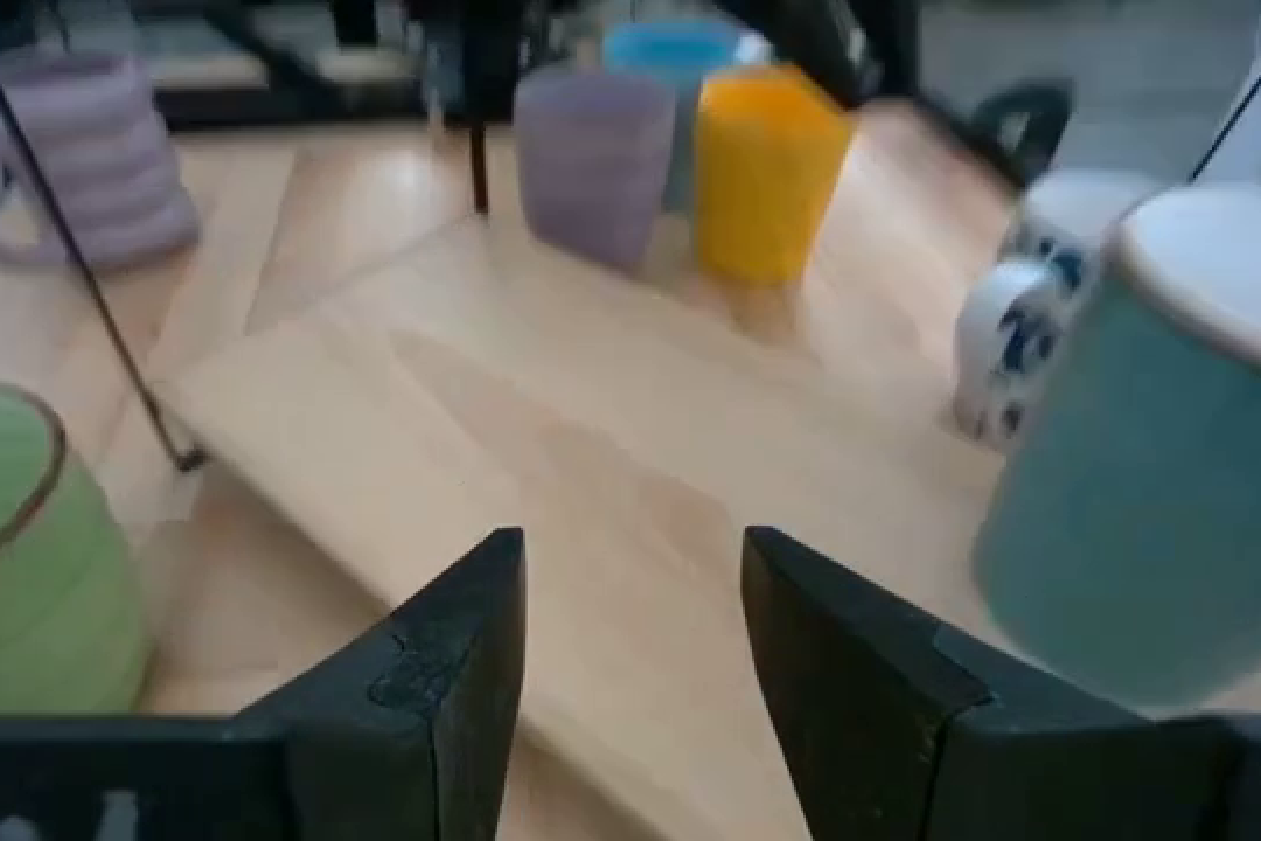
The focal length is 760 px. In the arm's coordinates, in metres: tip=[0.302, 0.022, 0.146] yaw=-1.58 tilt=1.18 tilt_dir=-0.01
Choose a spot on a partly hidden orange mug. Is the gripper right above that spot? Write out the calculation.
Partly hidden orange mug: pixel (767, 171)
Spot straight below the gripper: below the image
Error right in the image ≈ 0.094 m
Error up in the image ≈ 0.331 m
Image right, in the arm's axes = (cos(yaw), sin(yaw)) = (cos(-1.58), sin(-1.58)) = (-0.009, -1.000)
Image up, in the arm's axes = (-sin(yaw), cos(yaw)) = (1.000, -0.009)
Move = error right × image right + error up × image up = 0.094 × (-0.009, -1.000) + 0.331 × (1.000, -0.009) = (0.330, -0.097) m
New position = tip + move = (0.302, 0.022) + (0.330, -0.097) = (0.632, -0.075) m
Length of the move = √(0.330² + (-0.097)²) = 0.344 m
Lined up (within 0.02 m)? 0.344 ≥ 0.02, so no
